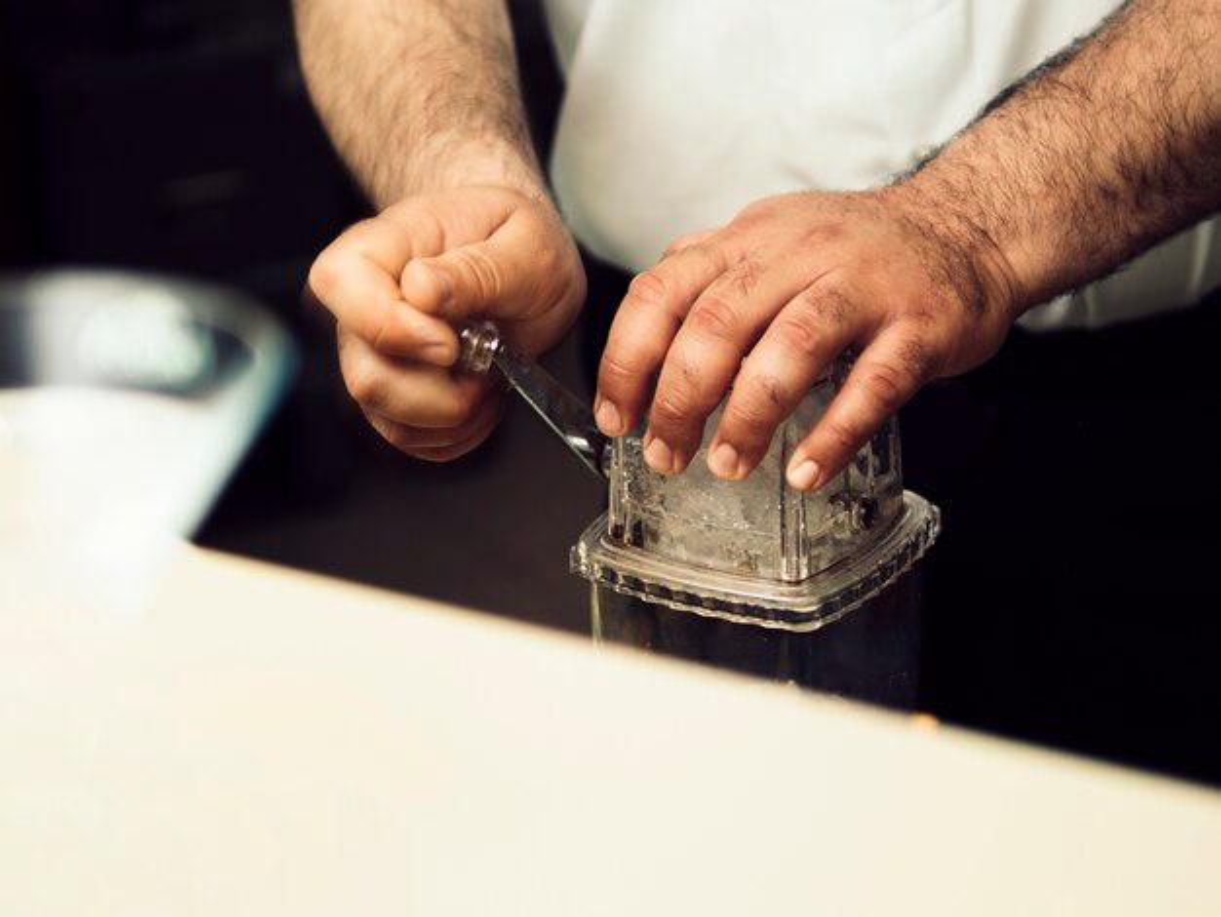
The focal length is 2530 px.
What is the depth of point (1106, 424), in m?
1.31
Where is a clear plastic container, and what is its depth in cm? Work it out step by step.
Position in the image: (767, 562)
Edges: (576, 547), (915, 578)
Size in the image = sqrt((915 - 576)^2 + (578 - 547)^2) = 340 px
Physical size: about 13.5 cm
Depth = focal length * physical size / size in the image = 2530 * 13.5 / 340 = 100.5 cm
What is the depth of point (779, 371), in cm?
99.2
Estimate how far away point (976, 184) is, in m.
1.12
